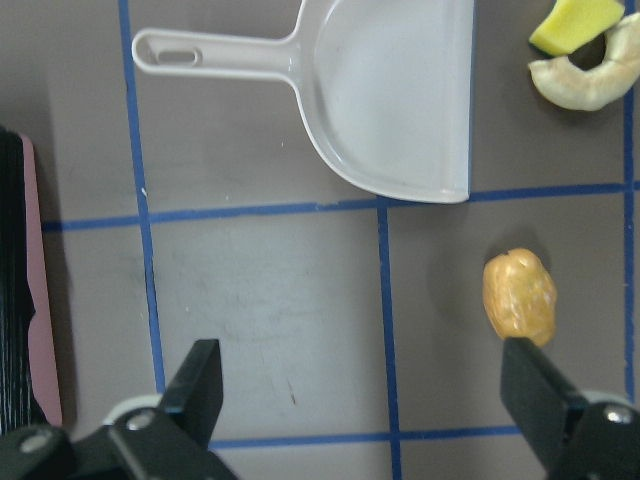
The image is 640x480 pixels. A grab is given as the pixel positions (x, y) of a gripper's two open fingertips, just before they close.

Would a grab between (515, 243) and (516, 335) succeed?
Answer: Yes

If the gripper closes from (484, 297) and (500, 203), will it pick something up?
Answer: No

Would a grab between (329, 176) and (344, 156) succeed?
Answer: Yes

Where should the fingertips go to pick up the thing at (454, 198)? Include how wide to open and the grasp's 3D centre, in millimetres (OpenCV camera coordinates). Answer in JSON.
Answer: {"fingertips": [[359, 199], [374, 168]], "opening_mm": 33, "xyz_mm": [37, -52, 452]}

